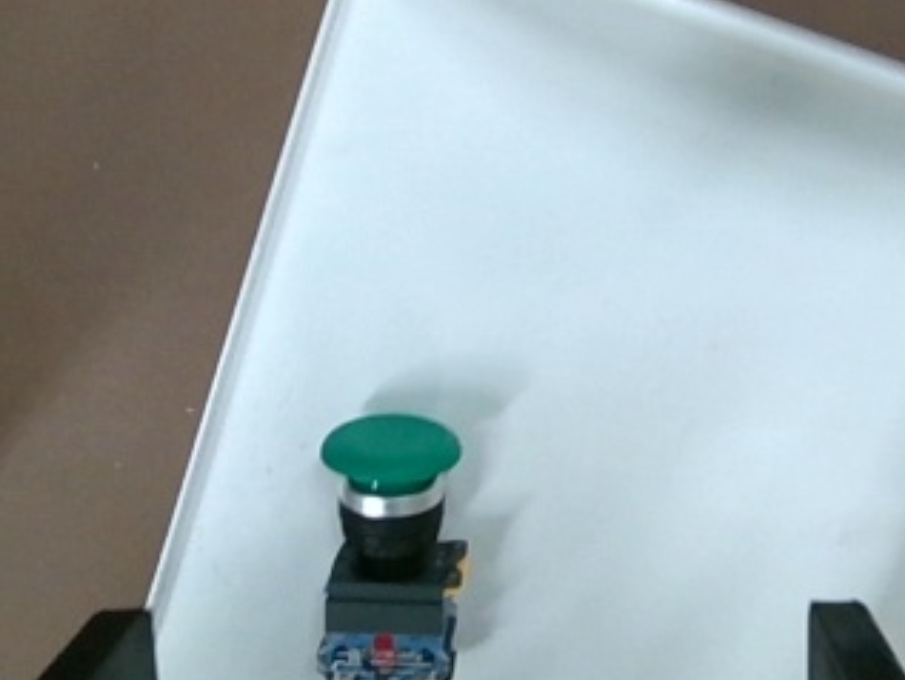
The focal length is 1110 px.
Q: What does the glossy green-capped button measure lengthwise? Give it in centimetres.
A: In the real world, the longest dimension of the glossy green-capped button is about 3.8 cm.
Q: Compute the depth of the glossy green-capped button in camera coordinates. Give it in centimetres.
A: The distance between the lens and the glossy green-capped button is 30.2 cm.
